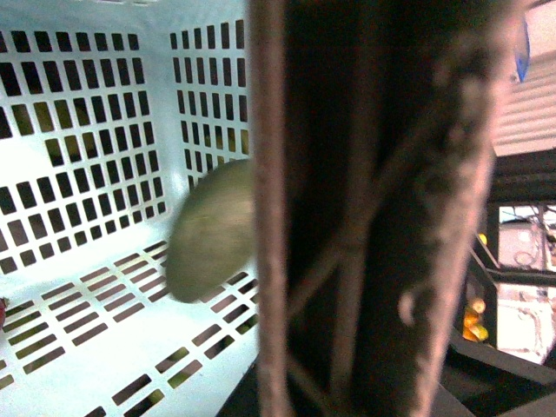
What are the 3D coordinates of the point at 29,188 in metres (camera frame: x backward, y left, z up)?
(-0.257, 0.185, 0.019)

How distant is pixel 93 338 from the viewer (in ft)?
0.82

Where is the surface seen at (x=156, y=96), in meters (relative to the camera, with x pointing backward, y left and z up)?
(-0.293, 0.103, 0.099)

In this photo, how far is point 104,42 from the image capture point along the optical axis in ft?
0.86

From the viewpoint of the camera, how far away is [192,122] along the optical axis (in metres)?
0.29

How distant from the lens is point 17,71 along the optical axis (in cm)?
23.0

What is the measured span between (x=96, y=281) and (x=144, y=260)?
0.04 metres

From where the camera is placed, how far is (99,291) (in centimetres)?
28.6

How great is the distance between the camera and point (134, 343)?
247mm

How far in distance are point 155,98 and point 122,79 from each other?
28 millimetres

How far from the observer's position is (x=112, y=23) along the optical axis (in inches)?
10.13

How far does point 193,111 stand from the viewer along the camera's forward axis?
0.946ft

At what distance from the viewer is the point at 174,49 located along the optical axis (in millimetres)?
282

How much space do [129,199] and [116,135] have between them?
0.06 meters

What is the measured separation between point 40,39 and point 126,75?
6.2 cm

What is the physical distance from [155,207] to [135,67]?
0.12 metres

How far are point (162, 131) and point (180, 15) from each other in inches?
3.70

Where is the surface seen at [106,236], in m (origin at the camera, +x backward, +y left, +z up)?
(-0.312, 0.155, -0.021)
